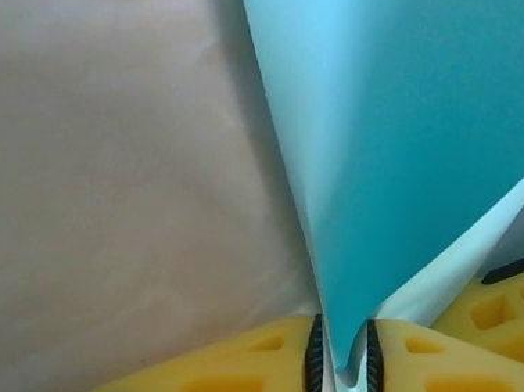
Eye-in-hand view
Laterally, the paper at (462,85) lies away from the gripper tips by 21 mm to the right.
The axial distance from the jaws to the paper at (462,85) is 25 mm.
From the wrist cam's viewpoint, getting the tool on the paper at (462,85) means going up.
